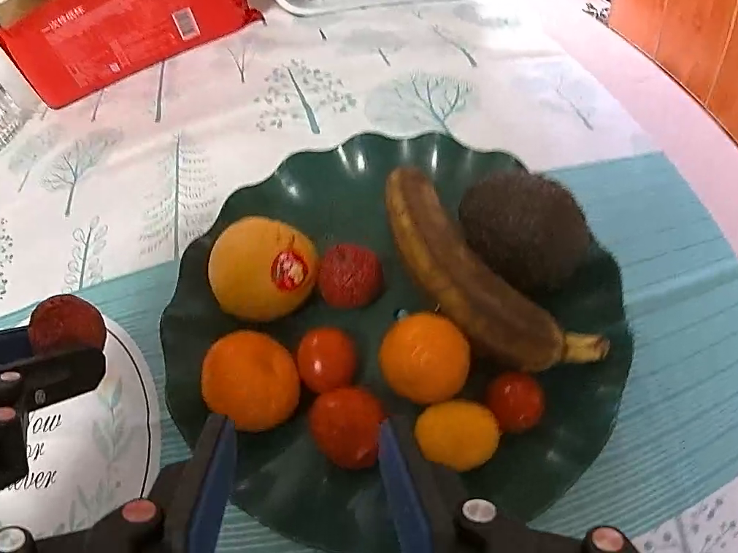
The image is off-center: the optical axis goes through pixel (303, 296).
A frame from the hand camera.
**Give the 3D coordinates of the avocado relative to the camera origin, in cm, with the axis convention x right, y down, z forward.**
(10.0, -4.1, 18.6)

